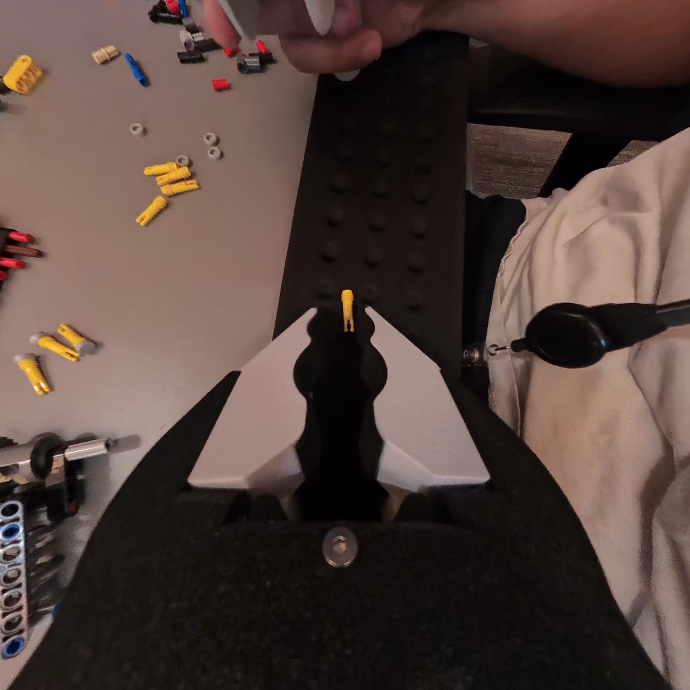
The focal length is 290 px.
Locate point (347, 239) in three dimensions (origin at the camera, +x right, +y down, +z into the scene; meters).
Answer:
(0.001, -0.057, 0.157)

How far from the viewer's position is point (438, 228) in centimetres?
16.1

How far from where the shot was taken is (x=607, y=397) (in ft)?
0.484

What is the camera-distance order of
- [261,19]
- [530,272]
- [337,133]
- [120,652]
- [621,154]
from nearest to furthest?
1. [120,652]
2. [261,19]
3. [337,133]
4. [530,272]
5. [621,154]

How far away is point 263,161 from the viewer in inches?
7.40

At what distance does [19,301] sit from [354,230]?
189mm

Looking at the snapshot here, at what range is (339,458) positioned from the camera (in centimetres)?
13.3

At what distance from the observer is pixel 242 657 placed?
3.9 centimetres

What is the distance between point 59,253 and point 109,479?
131 millimetres

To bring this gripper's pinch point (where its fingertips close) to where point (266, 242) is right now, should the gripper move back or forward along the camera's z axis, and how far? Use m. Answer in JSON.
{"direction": "forward", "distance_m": 0.023}

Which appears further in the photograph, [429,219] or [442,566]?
[429,219]

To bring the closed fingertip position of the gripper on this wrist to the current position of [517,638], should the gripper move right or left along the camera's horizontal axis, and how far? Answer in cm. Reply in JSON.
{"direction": "right", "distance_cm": 2.4}

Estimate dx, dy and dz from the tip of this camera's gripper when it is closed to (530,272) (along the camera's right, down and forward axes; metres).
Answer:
(0.124, -0.034, 0.042)

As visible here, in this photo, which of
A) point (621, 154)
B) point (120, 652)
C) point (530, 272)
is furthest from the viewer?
point (621, 154)

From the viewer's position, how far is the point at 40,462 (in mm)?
129

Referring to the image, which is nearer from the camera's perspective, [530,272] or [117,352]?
[117,352]

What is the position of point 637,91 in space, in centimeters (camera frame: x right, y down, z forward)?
(23.2, -20.1, 23.0)

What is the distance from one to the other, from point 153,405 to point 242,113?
0.195m

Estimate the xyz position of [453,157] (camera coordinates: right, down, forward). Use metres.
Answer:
(0.065, -0.111, 0.172)

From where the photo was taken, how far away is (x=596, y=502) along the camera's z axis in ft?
0.466

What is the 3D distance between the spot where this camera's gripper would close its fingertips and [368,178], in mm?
83

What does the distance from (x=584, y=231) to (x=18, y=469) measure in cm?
32.5

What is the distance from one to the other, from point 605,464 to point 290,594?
169 mm

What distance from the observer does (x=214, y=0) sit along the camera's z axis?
0.344 ft

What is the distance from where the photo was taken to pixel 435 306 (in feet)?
0.496

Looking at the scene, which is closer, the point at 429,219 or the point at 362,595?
the point at 362,595
